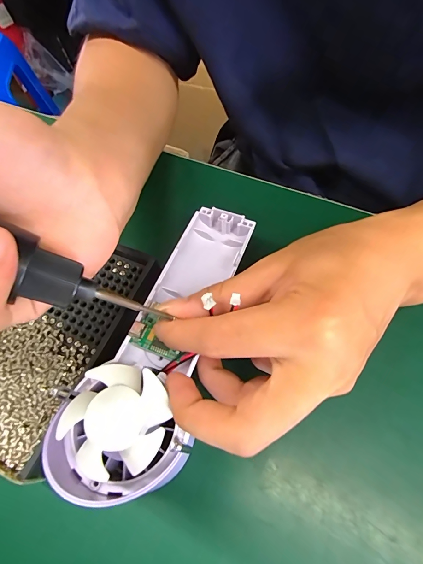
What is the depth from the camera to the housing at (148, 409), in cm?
18.3
